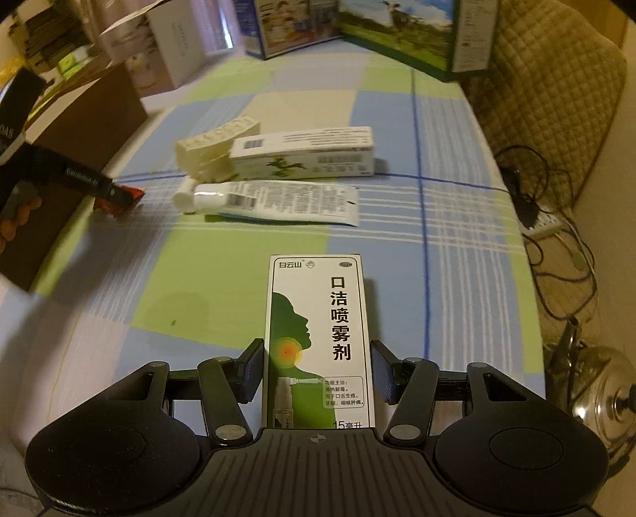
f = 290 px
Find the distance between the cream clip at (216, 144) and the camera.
24.1 centimeters
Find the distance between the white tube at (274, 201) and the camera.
24.0 centimeters
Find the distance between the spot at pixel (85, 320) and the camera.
21.2 centimeters
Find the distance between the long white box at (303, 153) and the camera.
23.6 centimeters
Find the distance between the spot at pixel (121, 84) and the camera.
30.5 centimeters
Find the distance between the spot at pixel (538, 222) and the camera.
54.5 centimeters
